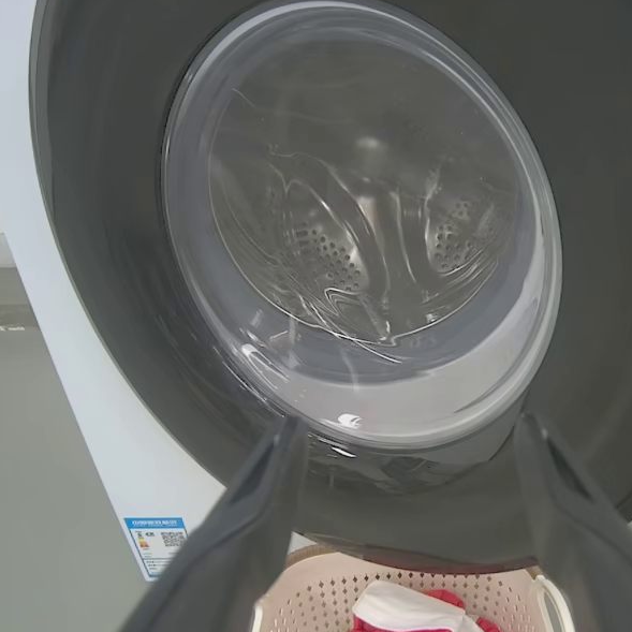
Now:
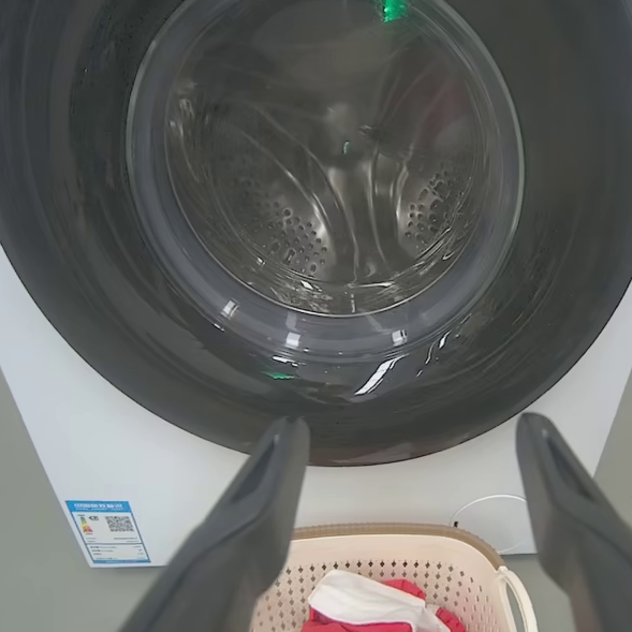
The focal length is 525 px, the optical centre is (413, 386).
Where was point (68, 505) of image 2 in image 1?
[126, 523]
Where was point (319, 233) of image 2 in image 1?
[352, 257]
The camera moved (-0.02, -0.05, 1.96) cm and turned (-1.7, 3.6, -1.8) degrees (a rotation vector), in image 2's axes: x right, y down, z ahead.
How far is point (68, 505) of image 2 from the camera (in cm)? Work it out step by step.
In image 1: (126, 523)
Lens distortion: too large to triangulate
Estimated depth: about 56.1 cm
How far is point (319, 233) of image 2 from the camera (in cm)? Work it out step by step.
In image 1: (352, 257)
Lens distortion: small
With the camera's turn undone = (352, 257) rotated by (1.7, -3.6, 1.8) degrees = (322, 237)
Parallax in y = 237 - 233 = 4 px, too small to triangulate
Estimated depth: about 47.3 cm
